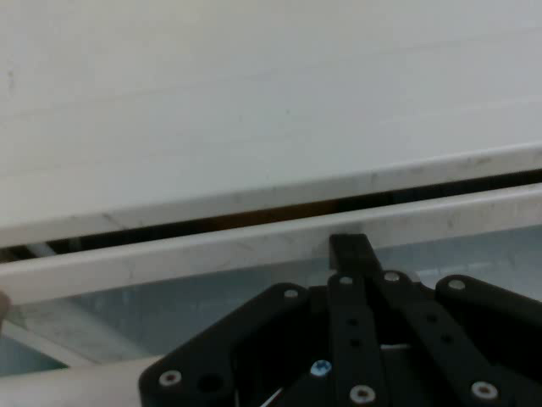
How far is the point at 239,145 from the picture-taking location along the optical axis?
7.81 inches

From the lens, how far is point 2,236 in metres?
0.195

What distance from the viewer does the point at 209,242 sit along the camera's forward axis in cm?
19.5

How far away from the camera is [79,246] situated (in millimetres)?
205

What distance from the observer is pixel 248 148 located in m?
0.197

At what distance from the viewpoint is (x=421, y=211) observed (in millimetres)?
193
